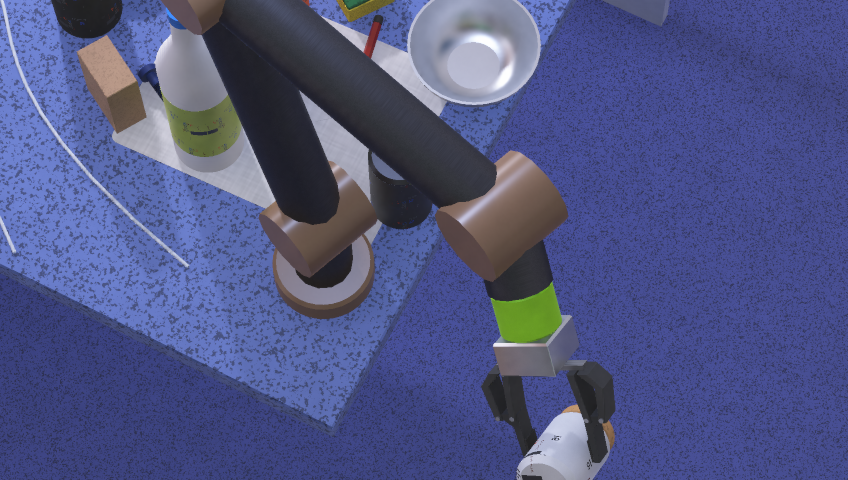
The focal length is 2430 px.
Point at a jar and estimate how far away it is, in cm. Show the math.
Location: (563, 450)
Edges: (542, 434), (595, 474)
Apparent span = √((595 − 542)² + (474 − 434)²) = 66 px
Actual span ≈ 6.1 cm
Distance from the camera = focal length × actual span / apparent span = 2430 × 6.1 / 66 = 224.6 cm
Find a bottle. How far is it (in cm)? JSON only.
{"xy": [197, 102], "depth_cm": 245.5}
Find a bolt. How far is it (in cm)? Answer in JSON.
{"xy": [150, 77], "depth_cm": 263.8}
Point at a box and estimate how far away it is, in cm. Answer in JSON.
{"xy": [112, 84], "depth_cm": 255.4}
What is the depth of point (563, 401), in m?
3.150
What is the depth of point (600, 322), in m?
3.192
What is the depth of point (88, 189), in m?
2.605
